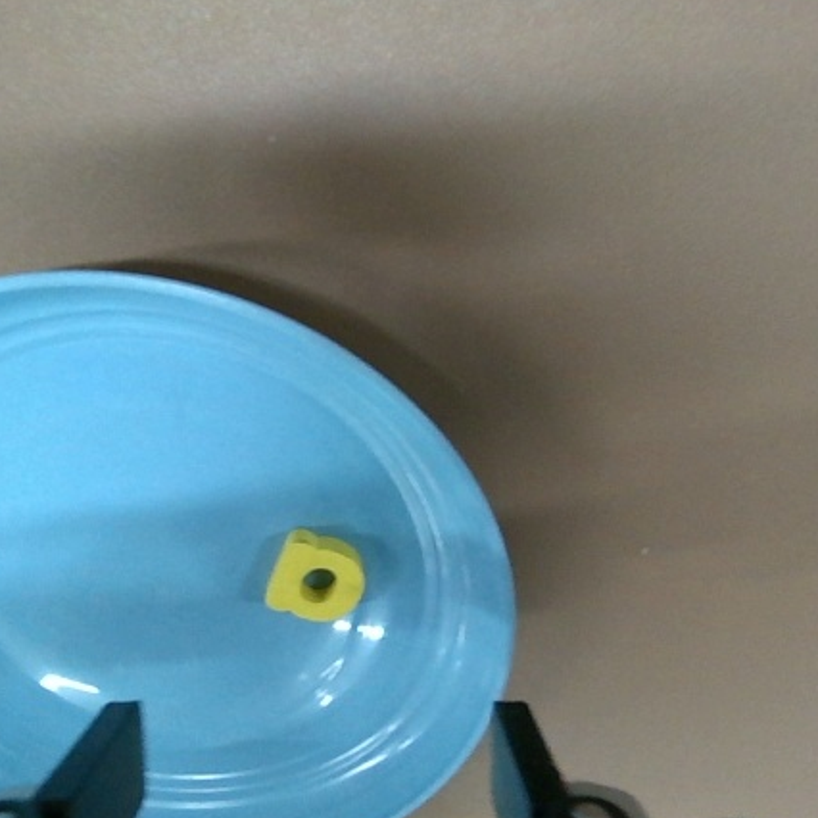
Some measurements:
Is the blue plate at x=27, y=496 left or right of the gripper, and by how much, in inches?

3.2 in left

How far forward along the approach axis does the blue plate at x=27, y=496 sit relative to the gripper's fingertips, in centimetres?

3.9 cm

